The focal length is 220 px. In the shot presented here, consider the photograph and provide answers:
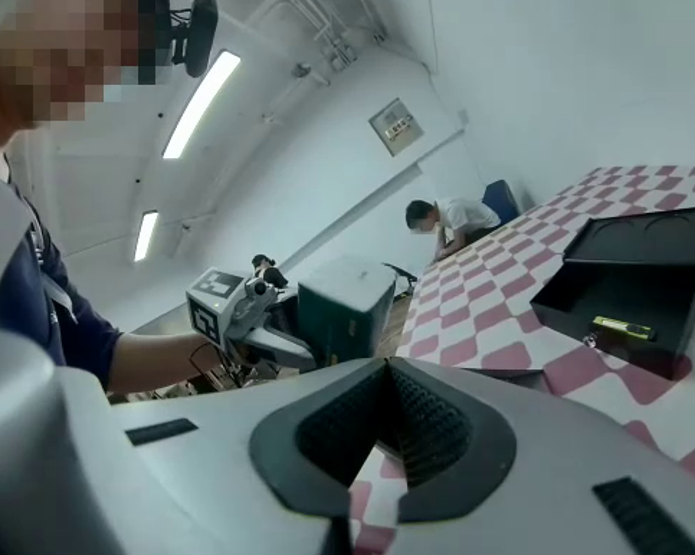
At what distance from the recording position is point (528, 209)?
161.4 cm

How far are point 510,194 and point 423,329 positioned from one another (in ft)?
5.507

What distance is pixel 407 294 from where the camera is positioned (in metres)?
3.038

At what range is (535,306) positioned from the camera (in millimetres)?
274

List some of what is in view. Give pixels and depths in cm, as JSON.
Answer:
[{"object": "person", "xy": [449, 217], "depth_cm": 148.2}]

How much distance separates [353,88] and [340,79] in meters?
0.241

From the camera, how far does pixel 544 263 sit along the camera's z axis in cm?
40.0

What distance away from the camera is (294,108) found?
8.303ft

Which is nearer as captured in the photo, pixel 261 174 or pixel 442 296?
pixel 442 296

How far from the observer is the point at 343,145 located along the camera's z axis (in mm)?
2510

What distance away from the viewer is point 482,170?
1.945 metres

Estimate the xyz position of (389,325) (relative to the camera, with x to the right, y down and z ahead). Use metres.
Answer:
(0.505, 0.607, 2.661)

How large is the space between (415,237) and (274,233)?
2192mm

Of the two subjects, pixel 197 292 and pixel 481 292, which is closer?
pixel 197 292

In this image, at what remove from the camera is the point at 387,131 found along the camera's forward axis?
223.3cm

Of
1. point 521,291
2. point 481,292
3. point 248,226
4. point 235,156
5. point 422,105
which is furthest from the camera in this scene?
point 248,226

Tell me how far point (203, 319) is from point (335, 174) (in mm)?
2821

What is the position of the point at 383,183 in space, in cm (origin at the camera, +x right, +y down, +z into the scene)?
(42.2, -116.9, 250.9)
